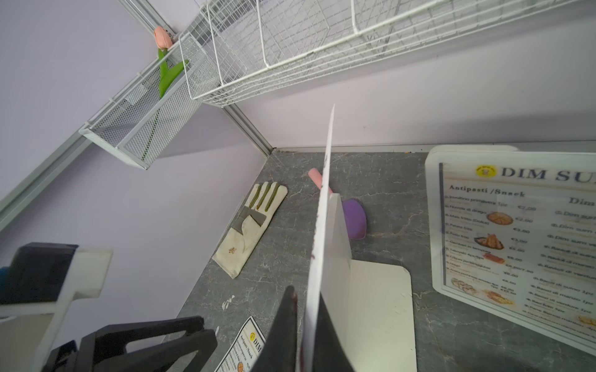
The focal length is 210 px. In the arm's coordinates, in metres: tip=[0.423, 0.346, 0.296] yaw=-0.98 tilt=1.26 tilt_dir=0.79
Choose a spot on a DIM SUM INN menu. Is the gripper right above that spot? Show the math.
DIM SUM INN menu: pixel (515, 231)
Where the gripper would land: (414, 357)
Gap right in the image ≈ 0.129 m
Gap up in the image ≈ 0.066 m
Image right, in the arm's axes = (cos(yaw), sin(yaw)) = (cos(-0.98), sin(-0.98)) = (0.557, -0.830)
Image up, in the arm's axes = (-sin(yaw), cos(yaw)) = (0.830, 0.557)
Move = gap right · image right + gap up · image up = 0.129 · (0.557, -0.830) + 0.066 · (0.830, 0.557) = (0.127, -0.070) m
New position = tip + move = (0.423, 0.346) + (0.127, -0.070) = (0.550, 0.276) m
Length of the move = √(0.127² + (-0.070)²) = 0.145 m
Lined up (within 0.02 m)? 0.145 ≥ 0.02, so no
